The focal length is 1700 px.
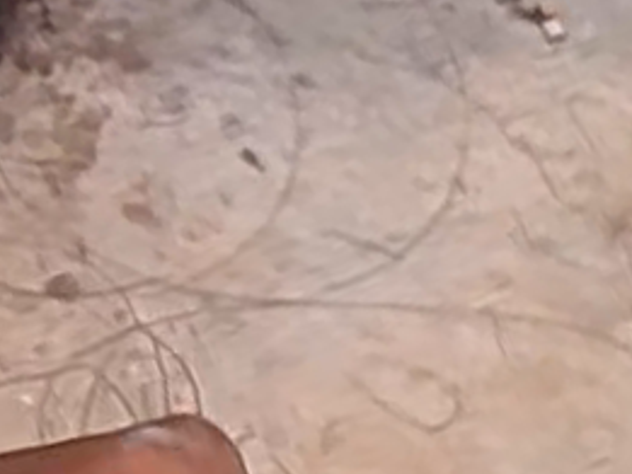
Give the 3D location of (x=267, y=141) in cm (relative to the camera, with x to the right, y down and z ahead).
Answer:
(-2.8, -5.6, 99.6)

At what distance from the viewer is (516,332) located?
911 millimetres

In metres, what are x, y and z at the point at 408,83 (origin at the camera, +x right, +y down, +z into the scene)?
(0.055, -0.093, 1.030)

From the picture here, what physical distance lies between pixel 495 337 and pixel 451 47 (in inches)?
8.85

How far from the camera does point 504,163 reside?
991mm

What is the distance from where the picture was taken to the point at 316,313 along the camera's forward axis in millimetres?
923

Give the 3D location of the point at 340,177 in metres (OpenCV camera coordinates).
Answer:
(0.014, -0.034, 0.985)

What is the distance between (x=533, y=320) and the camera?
0.916 m

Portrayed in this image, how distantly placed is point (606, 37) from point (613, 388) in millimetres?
253

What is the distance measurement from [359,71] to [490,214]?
0.130m

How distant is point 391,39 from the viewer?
1.046 m

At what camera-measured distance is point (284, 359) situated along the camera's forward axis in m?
0.904

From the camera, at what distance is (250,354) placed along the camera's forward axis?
2.969ft

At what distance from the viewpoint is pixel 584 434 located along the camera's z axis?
88.2 cm

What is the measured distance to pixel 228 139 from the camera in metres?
0.993
